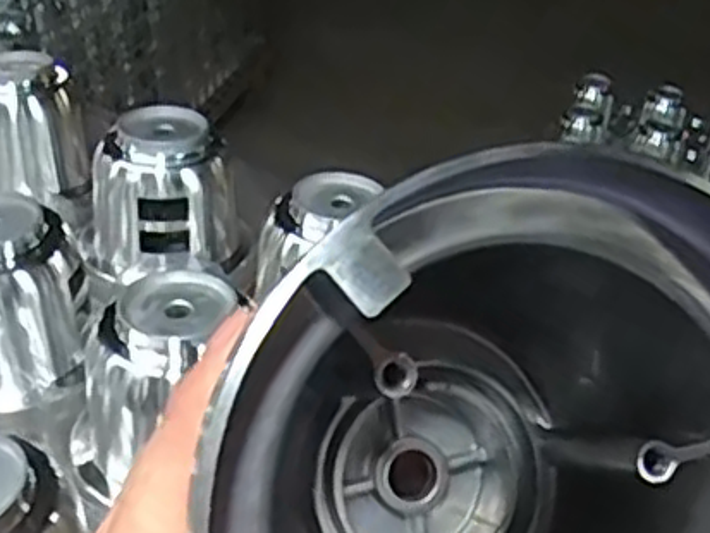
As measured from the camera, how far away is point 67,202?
56.7 centimetres

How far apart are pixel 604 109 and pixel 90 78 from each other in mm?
1056

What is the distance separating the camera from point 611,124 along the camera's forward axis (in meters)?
1.608

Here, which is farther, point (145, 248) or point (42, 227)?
point (145, 248)

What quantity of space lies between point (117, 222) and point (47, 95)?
10.6 cm

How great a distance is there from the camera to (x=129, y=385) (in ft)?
1.175

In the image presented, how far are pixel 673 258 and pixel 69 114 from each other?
0.479m

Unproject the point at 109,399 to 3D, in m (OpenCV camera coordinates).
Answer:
(-0.093, 0.050, 0.366)

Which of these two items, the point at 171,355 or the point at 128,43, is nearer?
the point at 171,355

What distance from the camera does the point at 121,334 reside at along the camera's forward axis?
359mm

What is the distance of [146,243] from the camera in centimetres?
49.4

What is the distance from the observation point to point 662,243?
13.6 cm

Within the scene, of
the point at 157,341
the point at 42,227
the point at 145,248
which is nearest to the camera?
the point at 157,341

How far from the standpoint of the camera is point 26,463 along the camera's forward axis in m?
0.307

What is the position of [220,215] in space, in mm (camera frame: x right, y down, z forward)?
(-71, -27, 513)

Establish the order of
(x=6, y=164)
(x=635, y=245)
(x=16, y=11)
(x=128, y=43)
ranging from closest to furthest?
1. (x=635, y=245)
2. (x=6, y=164)
3. (x=16, y=11)
4. (x=128, y=43)

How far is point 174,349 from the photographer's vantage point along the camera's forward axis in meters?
0.359

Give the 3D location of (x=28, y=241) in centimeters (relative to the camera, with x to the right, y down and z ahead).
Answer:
(-14.0, -1.1, 41.8)

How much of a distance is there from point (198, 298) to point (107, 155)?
0.480ft

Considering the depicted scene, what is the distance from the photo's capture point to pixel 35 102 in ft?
1.794

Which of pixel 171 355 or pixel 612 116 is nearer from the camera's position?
pixel 171 355

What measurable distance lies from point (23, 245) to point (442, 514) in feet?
0.928

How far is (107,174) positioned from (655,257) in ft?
1.284
